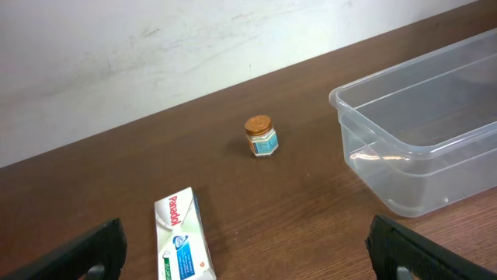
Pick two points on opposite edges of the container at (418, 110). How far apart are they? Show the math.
Actual size ~ 15.7 cm
Edges: (408, 61), (460, 199)
Apparent size = sqrt((460 - 408)**2 + (199 - 61)**2) = 147 px
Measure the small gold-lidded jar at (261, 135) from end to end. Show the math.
Actual size ~ 6.1 cm
Edges: (255, 117), (268, 156)
Apparent size = sqrt((268 - 255)**2 + (156 - 117)**2) = 41 px
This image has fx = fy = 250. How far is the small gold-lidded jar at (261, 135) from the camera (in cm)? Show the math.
Depth = focal length * actual size / apparent size = 250 * 6.1 / 41 = 37.2 cm
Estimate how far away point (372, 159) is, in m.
0.26
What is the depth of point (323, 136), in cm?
38.3
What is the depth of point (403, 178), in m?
0.23
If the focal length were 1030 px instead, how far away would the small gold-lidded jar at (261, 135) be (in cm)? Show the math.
Depth = focal length * actual size / apparent size = 1030 * 6.1 / 41 = 153.2 cm
